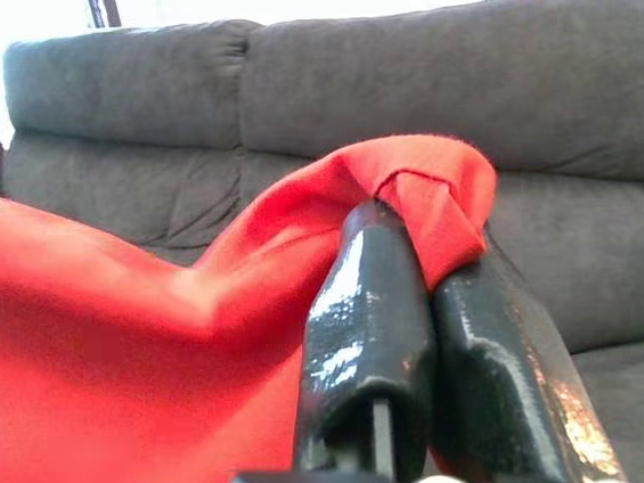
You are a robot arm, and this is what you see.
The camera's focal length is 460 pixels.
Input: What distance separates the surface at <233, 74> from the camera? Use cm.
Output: ~76.2 centimeters
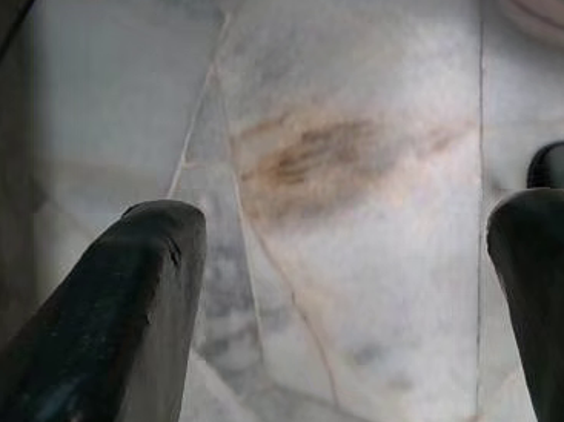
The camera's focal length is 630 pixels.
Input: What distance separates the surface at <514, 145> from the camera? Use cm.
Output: ~60.4 centimeters
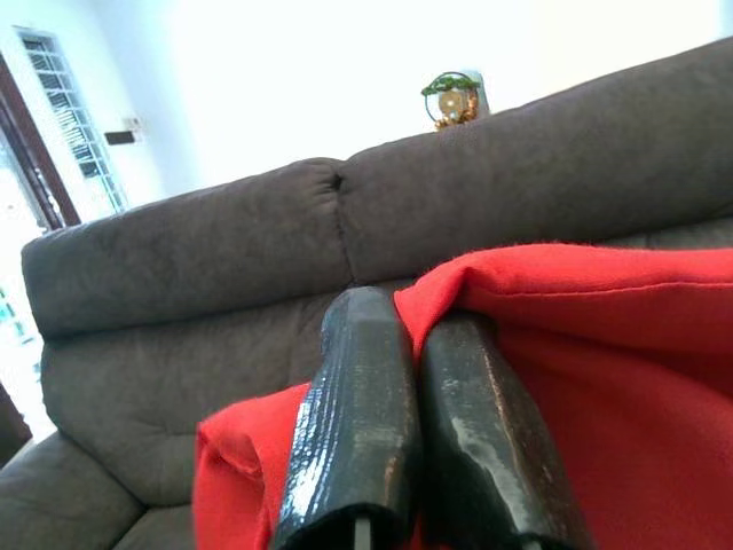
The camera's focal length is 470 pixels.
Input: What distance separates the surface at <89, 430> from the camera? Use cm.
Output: ~84.5 centimeters
